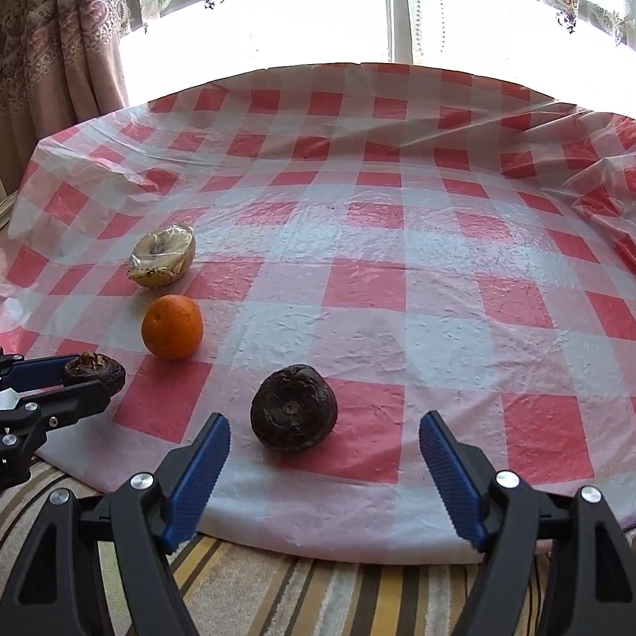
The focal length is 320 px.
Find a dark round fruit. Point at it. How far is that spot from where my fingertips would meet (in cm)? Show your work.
Where the fingertips would meet: pixel (328, 424), depth: about 12.9 cm
Dark round fruit: pixel (294, 410), depth: about 13.8 cm
Forward = object depth - fingertip depth = 13.8 - 12.9 = 0.9 cm
Right of the fingertips: about -1.5 cm
Down from the fingertips: about -0.4 cm
Total distance = sqrt(forward^2 + right^2 + down^2) = sqrt(0.9^2 + (-1.5)^2 + (-0.4)^2) = 1.8 cm
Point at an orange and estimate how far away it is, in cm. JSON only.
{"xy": [171, 325], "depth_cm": 17.1}
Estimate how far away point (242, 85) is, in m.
0.441
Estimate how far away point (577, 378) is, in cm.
15.6
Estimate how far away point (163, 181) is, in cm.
41.2
